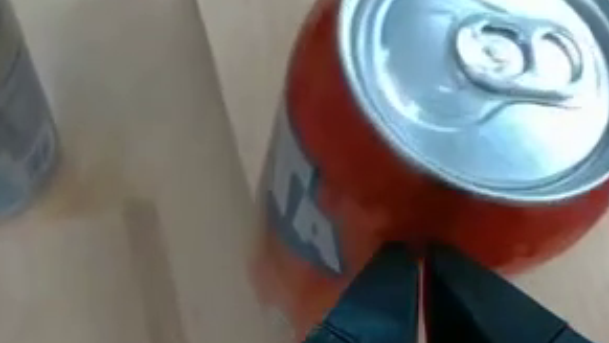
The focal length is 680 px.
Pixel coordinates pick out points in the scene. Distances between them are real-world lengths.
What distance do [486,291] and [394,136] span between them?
0.032m

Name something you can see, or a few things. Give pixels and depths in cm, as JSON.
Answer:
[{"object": "orange can", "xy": [488, 72], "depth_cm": 10.9}]

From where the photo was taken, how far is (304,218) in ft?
0.426

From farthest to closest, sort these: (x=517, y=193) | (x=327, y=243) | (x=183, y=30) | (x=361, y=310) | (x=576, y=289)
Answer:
(x=183, y=30) > (x=576, y=289) > (x=327, y=243) > (x=517, y=193) > (x=361, y=310)

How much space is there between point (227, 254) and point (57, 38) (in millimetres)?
115

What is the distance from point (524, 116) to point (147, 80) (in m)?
0.205

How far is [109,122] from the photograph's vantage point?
276mm

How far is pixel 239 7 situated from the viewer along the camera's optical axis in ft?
0.830

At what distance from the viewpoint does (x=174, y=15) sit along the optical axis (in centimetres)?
30.0

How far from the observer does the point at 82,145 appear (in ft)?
0.888

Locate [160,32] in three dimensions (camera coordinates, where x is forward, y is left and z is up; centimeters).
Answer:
(29.5, 6.1, 5.9)

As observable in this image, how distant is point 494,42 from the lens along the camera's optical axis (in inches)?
4.42

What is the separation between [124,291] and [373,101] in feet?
0.558

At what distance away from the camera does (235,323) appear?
251 millimetres

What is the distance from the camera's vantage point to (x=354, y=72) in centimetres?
10.8

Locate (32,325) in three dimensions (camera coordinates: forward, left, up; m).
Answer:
(0.242, 0.092, -0.052)

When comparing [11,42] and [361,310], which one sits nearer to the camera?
[361,310]

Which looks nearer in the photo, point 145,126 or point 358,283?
point 358,283
